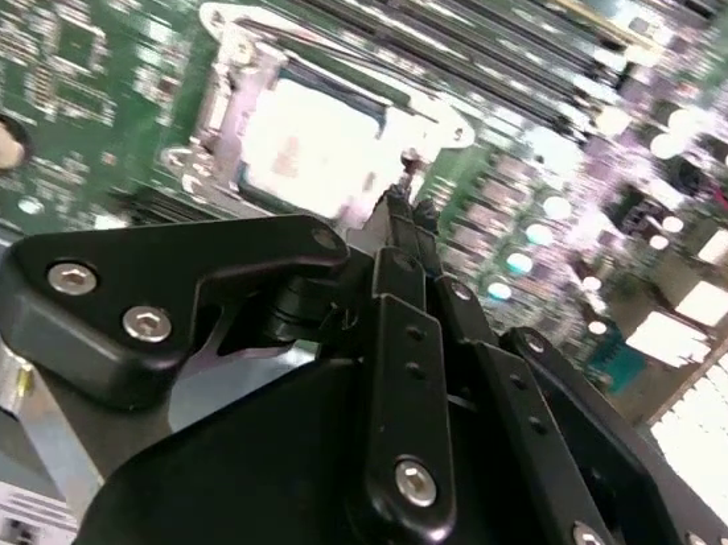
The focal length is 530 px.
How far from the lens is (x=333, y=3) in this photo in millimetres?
171

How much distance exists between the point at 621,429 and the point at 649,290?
123 millimetres

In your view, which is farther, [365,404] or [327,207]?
[327,207]

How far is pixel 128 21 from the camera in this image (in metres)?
0.180

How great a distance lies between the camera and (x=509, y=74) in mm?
178

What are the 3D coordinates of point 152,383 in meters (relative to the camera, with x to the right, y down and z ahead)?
(-0.028, 0.015, 0.069)

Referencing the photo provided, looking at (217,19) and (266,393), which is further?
(217,19)

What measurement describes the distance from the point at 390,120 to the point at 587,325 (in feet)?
0.385

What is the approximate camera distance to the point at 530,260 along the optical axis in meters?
0.209

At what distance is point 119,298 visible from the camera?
7.2 cm

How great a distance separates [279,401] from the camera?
0.075 meters

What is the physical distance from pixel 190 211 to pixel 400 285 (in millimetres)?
131

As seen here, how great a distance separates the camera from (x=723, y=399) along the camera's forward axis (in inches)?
7.14

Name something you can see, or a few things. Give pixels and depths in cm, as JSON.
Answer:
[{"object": "cpu cover", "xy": [219, 95], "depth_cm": 18.5}]

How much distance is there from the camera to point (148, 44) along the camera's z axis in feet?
0.601

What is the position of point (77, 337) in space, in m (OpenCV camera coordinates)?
(-0.036, 0.008, 0.065)

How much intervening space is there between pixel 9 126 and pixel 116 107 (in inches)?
1.71

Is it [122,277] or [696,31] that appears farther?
[696,31]
